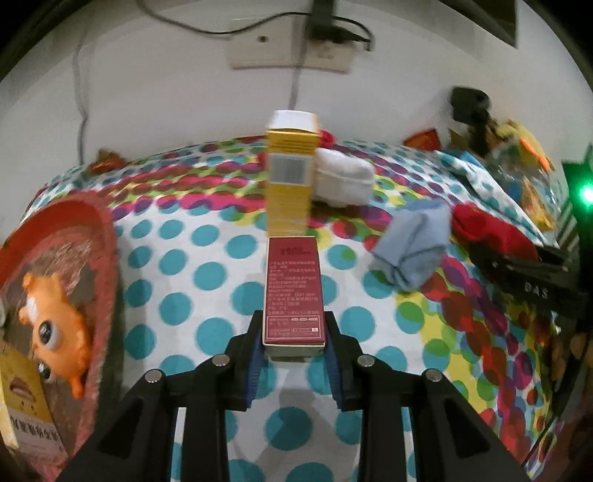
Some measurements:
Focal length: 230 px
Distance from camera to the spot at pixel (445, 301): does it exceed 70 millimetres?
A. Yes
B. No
A
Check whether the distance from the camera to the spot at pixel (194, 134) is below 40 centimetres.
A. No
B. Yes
B
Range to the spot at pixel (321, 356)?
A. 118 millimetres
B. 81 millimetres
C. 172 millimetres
A
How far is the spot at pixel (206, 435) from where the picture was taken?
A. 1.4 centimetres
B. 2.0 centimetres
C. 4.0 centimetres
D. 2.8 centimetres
C
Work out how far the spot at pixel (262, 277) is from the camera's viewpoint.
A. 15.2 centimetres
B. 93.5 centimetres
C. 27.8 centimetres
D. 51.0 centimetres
A
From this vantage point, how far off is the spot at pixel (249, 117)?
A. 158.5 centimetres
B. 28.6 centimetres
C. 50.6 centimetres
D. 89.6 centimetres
B
